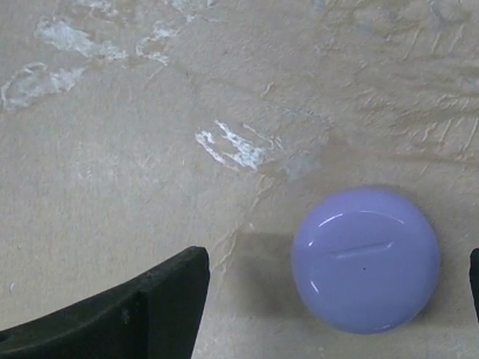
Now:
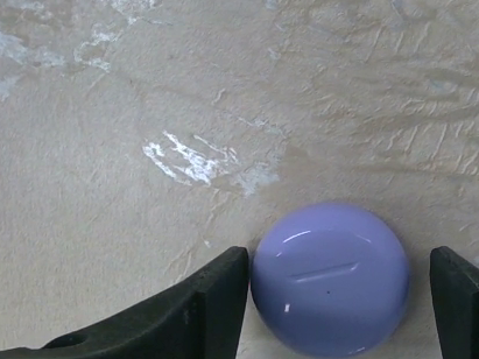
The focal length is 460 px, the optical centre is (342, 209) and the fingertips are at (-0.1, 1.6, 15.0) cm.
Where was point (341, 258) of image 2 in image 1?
[376, 237]
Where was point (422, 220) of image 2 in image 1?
[453, 207]
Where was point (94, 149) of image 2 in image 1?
[150, 136]
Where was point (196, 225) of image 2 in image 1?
[242, 208]
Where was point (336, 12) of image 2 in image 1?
[378, 13]
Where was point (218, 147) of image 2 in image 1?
[265, 136]
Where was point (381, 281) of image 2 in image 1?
[413, 260]
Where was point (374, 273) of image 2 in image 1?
[407, 252]
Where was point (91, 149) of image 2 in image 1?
[147, 136]
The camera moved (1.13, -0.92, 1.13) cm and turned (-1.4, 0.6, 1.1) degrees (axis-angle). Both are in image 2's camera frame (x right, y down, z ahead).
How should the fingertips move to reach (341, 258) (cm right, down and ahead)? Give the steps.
In image 1: (376, 237)
Lens distortion: small
Corrected for the turn = (376, 237) rotated by (1.4, -0.6, -1.1) degrees = (372, 225)
Parallax in y = 225 - 258 = -33 px
Pixels from centre = 225 - 209 = 16 px
Depth = (focal length * move down - pixels from centre * move ahead) / parallax = (460 * (-0.92) - 16 * 1.13) / (-33) = (-423.2 - 18.08) / (-33) = -441.28 / (-33) = 13.4 cm
Right of the camera = (x - centre x) * depth / focal length = (341 - 342) * 13.4 / 460 = 0.0 cm
Down from the camera = (y - centre y) * depth / focal length = (258 - 209) * 13.4 / 460 = 1.4 cm
Offset = (right, down, depth) - fingertips = (0.0, 1.4, 13.4) - (-0.1, 1.6, 15.0) = (0.1, -0.2, -1.6) cm
Between the fingers? maybe
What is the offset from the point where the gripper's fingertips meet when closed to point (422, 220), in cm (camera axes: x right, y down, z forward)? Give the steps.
In image 1: (453, 207)
Lens distortion: small
Corrected for the turn = (453, 207) rotated by (1.4, -0.6, -1.1) degrees = (448, 194)
Parallax in x = 448 - 422 = 26 px
Pixels from centre = 448 - 342 = 106 px
Depth = (focal length * move right - pixels from centre * move ahead) / parallax = (460 * 1.13 - 106 * 1.13) / 26 = (519.8 - 119.78) / 26 = 400.02 / 26 = 15.4 cm
Right of the camera = (x - centre x) * depth / focal length = (422 - 342) * 15.4 / 460 = 2.7 cm
Down from the camera = (y - centre y) * depth / focal length = (220 - 209) * 15.4 / 460 = 0.4 cm
Offset = (right, down, depth) - fingertips = (2.7, 0.4, 15.4) - (-0.1, 1.6, 15.0) = (2.8, -1.2, 0.4) cm
Between the fingers? maybe
